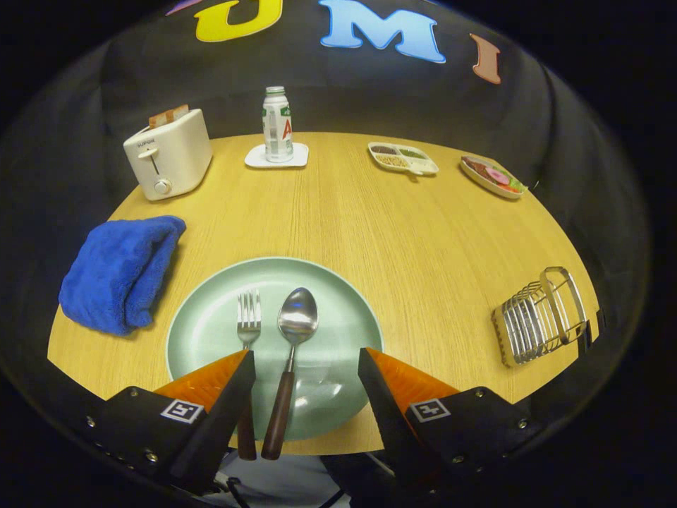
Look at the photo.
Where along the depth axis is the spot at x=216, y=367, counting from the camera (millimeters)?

100 mm.

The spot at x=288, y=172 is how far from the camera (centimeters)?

40.8 cm.

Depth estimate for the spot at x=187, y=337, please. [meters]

0.175 m.

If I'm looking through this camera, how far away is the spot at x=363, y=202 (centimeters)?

38.1 cm.

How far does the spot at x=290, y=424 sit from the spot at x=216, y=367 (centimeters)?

11.0 cm.

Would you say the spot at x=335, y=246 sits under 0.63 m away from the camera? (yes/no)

Yes.

